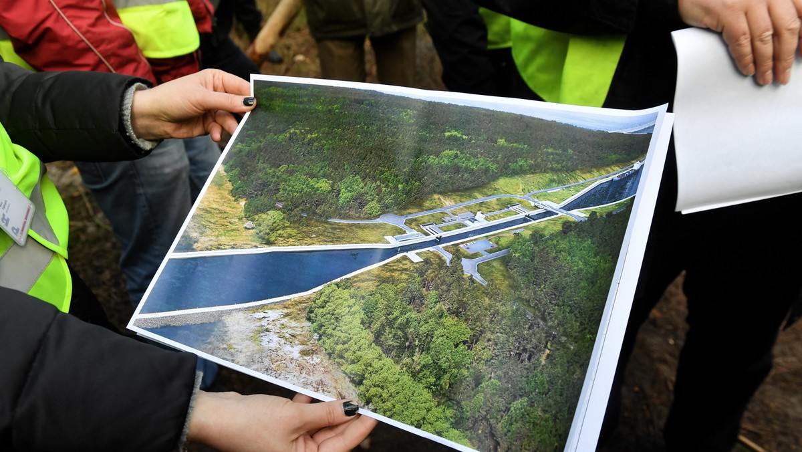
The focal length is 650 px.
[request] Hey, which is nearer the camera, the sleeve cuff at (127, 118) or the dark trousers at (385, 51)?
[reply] sleeve cuff
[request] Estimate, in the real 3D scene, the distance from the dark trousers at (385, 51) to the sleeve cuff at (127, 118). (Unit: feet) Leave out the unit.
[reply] 4.0
